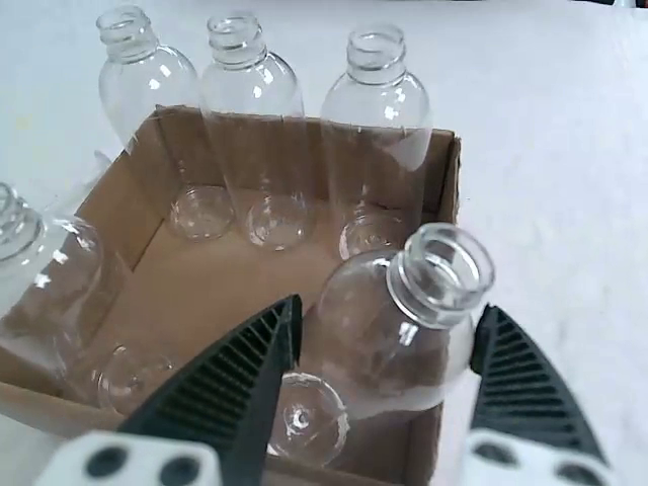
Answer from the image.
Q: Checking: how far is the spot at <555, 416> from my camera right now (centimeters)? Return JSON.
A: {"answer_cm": 8.4}
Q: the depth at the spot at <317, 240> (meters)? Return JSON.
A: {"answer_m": 0.251}
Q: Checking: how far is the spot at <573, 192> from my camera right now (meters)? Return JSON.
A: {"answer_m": 0.239}
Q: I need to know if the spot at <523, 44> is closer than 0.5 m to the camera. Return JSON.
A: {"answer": true}
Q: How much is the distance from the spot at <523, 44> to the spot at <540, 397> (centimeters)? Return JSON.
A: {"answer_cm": 30.0}
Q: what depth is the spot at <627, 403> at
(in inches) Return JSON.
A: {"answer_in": 7.2}
